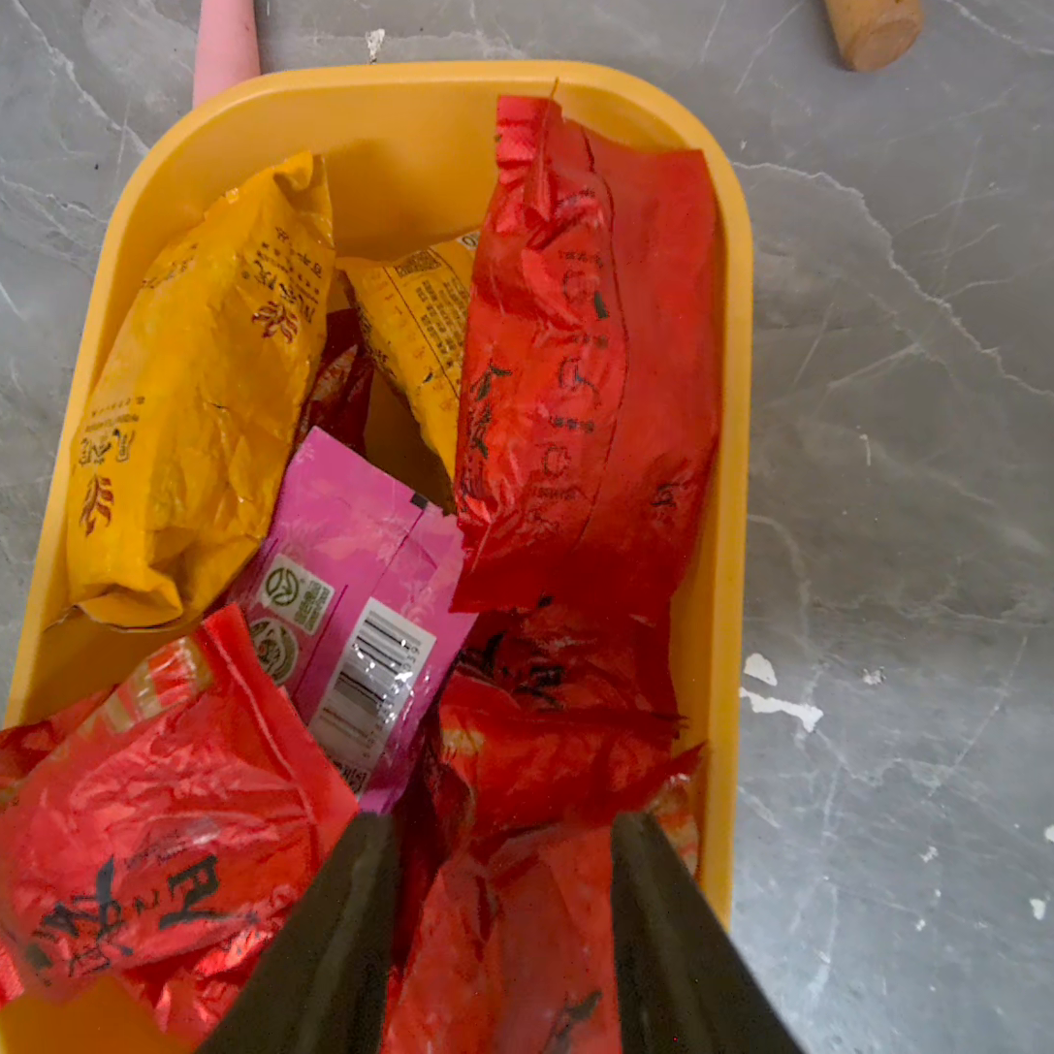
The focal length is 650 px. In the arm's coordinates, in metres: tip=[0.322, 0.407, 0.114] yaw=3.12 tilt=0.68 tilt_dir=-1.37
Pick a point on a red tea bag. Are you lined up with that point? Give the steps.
Red tea bag: at (506, 959)
Spot straight below the gripper: (531, 775)
Error right in the picture ≈ 0.000 m
Error up in the picture ≈ -0.018 m
Picture right, in the arm's axes = (cos(yaw), sin(yaw)) = (cos(3.12), sin(3.12)) = (-1.000, 0.022)
Picture up, in the arm's axes = (-sin(yaw), cos(yaw)) = (-0.022, -1.000)
Move = error right * picture right + error up * picture up = 0.000 * (-1.000, 0.022) + (-0.018) * (-0.022, -1.000) = (0.000, 0.018) m
New position = tip + move = (0.322, 0.407) + (0.000, 0.018) = (0.322, 0.425) m
Distance to move = sqrt(0.000^2 + 0.018^2) = 0.018 m
Lined up (within 0.02 m)? 0.018 < 0.02, so yes
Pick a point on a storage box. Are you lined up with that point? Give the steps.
Storage box: at (407, 118)
Spot straight below the gripper: (531, 775)
Error right in the picture ≈ -0.032 m
Error up in the picture ≈ 0.152 m
Picture right, in the arm's axes = (cos(yaw), sin(yaw)) = (cos(3.12), sin(3.12)) = (-1.000, 0.022)
Picture up, in the arm's axes = (-sin(yaw), cos(yaw)) = (-0.022, -1.000)
Move = error right * picture right + error up * picture up = -0.032 * (-1.000, 0.022) + 0.152 * (-0.022, -1.000) = (0.029, -0.153) m
New position = tip + move = (0.322, 0.407) + (0.029, -0.153) = (0.351, 0.254) m
Distance to move = sqrt(0.029^2 + (-0.153)^2) = 0.156 m
Lined up (within 0.02 m)? 0.156 >= 0.02, so no
